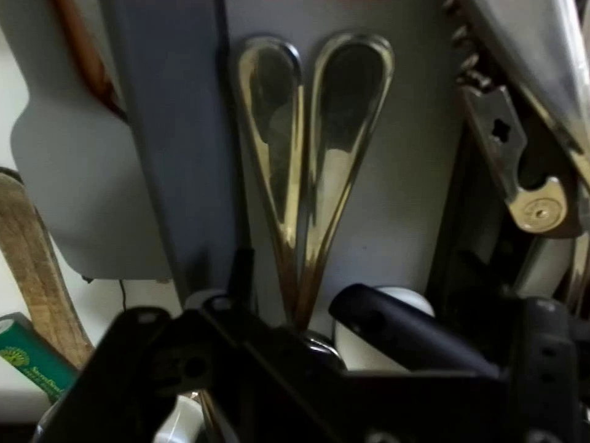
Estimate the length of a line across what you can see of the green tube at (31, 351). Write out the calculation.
Real size: about 2.1 cm
Endpoints: (17, 369), (42, 339)
Size in the image = sqrt((42 - 17)^2 + (369 - 339)^2) = 39 px
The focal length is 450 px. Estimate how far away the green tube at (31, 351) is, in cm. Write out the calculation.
Depth = focal length * real size / size in the image = 450 * 2.1 / 39 = 24.2 cm
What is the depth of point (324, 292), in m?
0.217
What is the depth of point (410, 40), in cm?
14.4
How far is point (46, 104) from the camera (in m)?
0.159
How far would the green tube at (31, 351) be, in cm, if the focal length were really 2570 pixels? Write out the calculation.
Depth = focal length * real size / size in the image = 2570 * 2.1 / 39 = 138.4 cm
